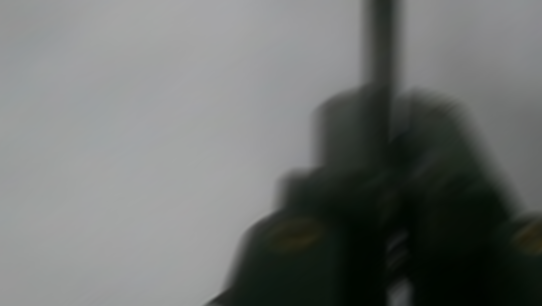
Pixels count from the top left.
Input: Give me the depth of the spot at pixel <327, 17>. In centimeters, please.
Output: 19.0 centimeters
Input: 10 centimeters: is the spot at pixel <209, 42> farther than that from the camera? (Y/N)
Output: Y
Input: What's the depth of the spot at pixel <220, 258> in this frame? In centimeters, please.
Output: 18.5 centimeters
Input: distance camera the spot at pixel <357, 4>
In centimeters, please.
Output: 18.8 centimeters
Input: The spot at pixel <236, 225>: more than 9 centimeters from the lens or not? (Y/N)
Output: Y
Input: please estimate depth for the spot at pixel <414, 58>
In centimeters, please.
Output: 17.6 centimeters
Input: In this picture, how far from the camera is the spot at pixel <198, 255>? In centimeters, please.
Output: 18.8 centimeters
